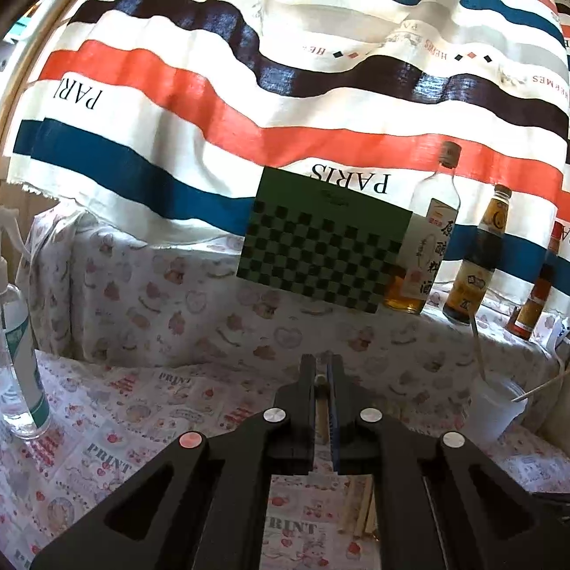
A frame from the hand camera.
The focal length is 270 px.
Hooking the white plastic cup and towing it rightward across the picture would take it which way, toward the centre or away from the centre?
(A) away from the centre
(B) toward the centre
=> (A) away from the centre
Suppose the image were accidentally flipped left-to-right. On which side of centre would the white plastic cup then be, left or right?
(A) left
(B) right
=> (A) left
